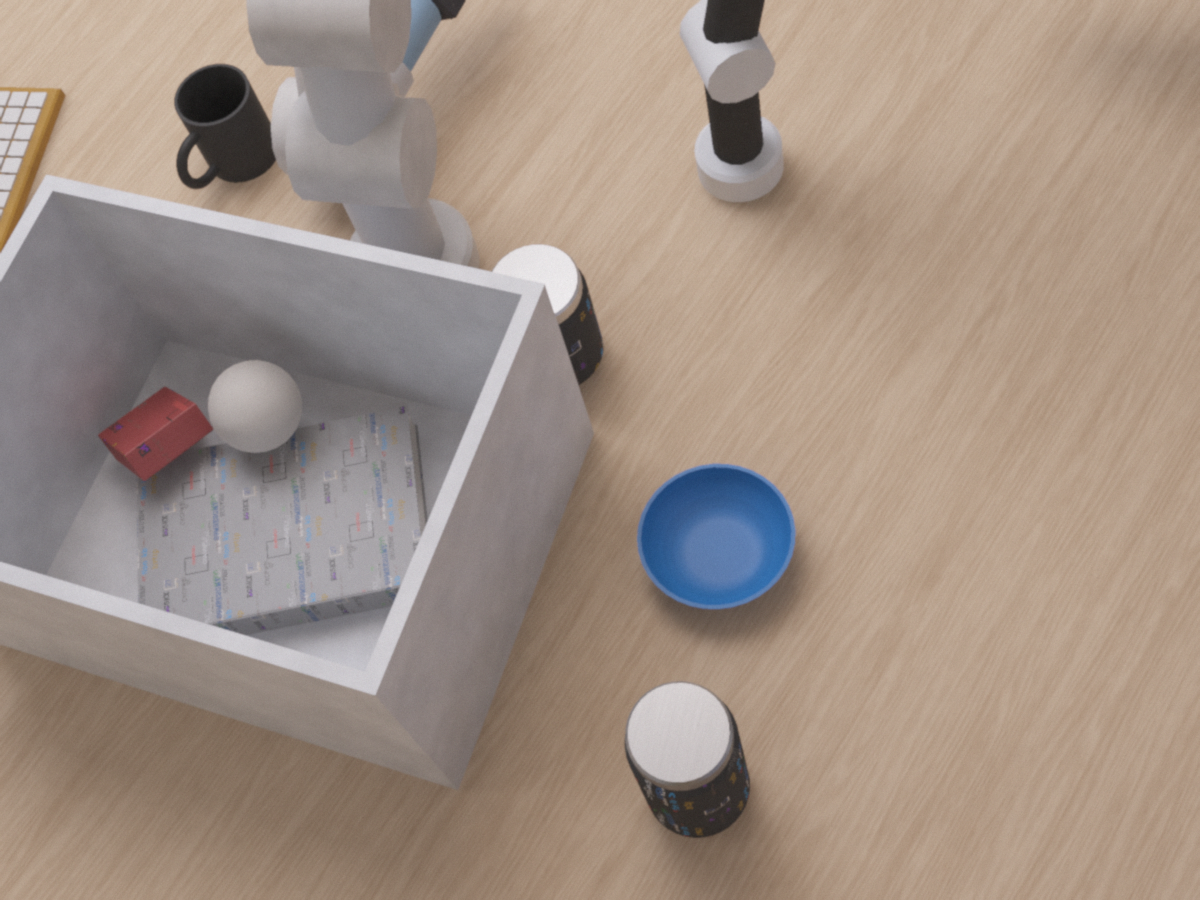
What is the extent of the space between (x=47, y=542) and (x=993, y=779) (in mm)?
748

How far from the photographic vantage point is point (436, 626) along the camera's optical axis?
102.2 centimetres

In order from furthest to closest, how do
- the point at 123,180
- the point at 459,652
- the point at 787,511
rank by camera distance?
the point at 123,180 > the point at 787,511 > the point at 459,652

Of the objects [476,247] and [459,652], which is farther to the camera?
[476,247]

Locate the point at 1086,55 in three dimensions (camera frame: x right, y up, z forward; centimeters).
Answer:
(41.6, 33.7, 135.3)

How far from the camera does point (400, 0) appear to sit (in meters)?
1.13

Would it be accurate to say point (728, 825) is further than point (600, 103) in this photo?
No

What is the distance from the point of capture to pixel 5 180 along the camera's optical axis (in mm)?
1448

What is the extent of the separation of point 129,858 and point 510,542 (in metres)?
0.37

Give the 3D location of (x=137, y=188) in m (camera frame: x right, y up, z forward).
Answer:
(-0.422, 0.238, 1.443)

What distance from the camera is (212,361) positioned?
1.34 meters

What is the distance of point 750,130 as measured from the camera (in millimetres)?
1278

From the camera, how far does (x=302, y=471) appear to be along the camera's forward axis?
4.071ft

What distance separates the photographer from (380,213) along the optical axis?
48.31 inches

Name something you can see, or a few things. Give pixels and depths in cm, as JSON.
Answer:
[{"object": "box", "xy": [155, 432], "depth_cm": 122.1}, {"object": "ball", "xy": [255, 406], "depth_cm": 119.9}]

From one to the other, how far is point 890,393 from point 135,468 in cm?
58.7

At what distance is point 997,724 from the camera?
110.7 cm

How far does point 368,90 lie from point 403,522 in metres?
0.32
